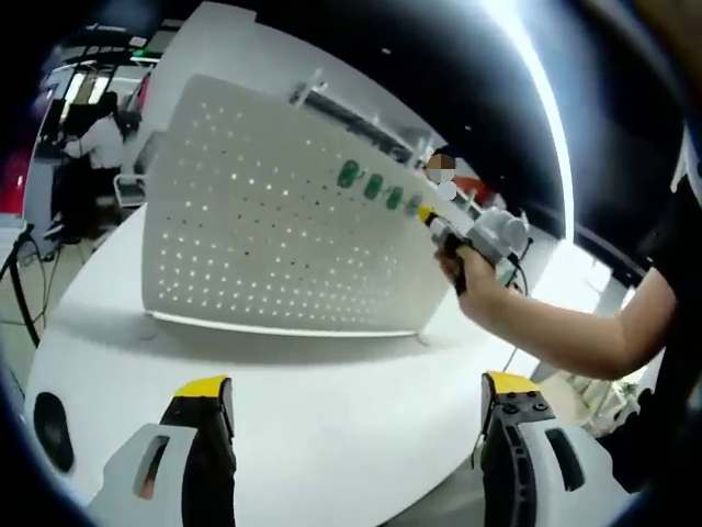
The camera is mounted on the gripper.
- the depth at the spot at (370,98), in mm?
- 2472 mm.
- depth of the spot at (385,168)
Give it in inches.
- The depth is 14.0 in.
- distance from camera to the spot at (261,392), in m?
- I'd estimate 0.287 m.
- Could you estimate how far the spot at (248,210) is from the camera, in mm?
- It's roughly 290 mm from the lens.
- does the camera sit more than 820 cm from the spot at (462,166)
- no
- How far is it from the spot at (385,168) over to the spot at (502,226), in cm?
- approx 20.5 cm
